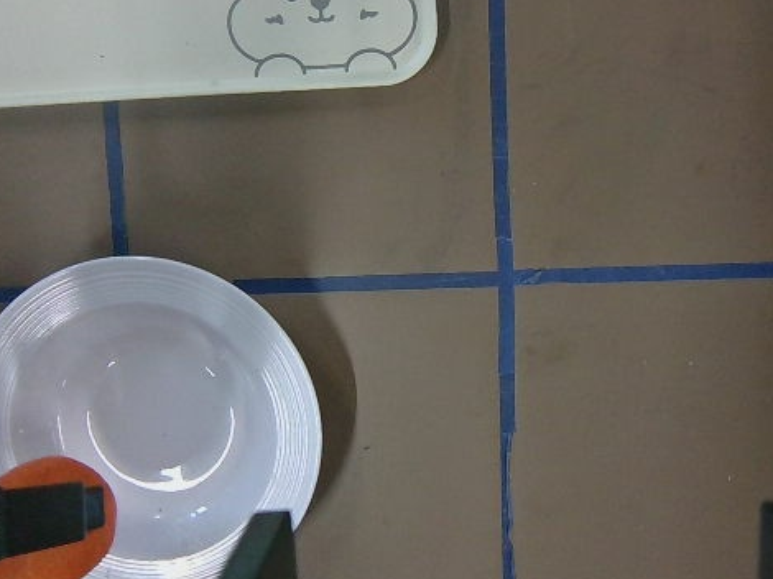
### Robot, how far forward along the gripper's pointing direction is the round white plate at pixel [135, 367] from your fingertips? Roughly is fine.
13 inches

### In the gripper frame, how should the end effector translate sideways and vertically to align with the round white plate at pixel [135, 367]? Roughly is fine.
left 9 inches, then down 2 inches

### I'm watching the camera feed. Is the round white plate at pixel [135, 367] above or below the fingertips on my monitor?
above

